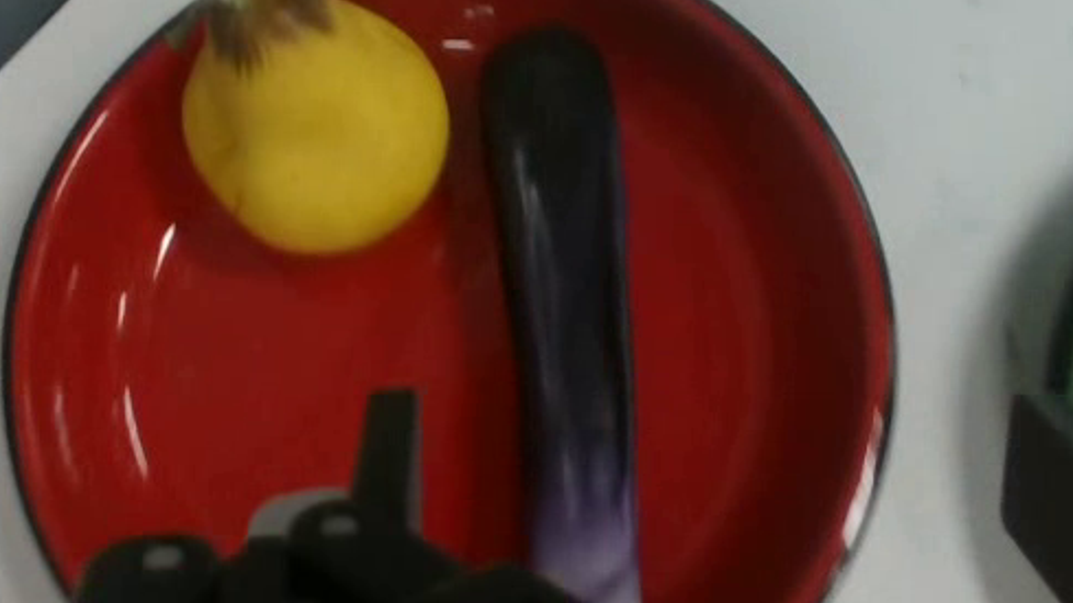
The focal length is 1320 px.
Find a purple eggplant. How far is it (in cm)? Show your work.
Location: (562, 294)
Endpoints: (513, 336), (631, 323)
Apparent size = sqrt((631 - 513)**2 + (336 - 323)**2) = 119 px
True size ~ 3.3 cm
Distance = focal length * true size / apparent size = 1320 * 3.3 / 119 = 36.6 cm
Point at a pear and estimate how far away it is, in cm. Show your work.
Location: (321, 119)
Endpoints: (195, 60), (433, 189)
Apparent size = sqrt((433 - 195)**2 + (189 - 60)**2) = 271 px
True size ~ 7.5 cm
Distance = focal length * true size / apparent size = 1320 * 7.5 / 271 = 36.5 cm
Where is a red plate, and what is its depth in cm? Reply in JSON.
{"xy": [733, 187], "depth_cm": 39.4}
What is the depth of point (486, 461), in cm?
37.8
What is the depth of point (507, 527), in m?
0.372
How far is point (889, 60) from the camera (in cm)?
41.9
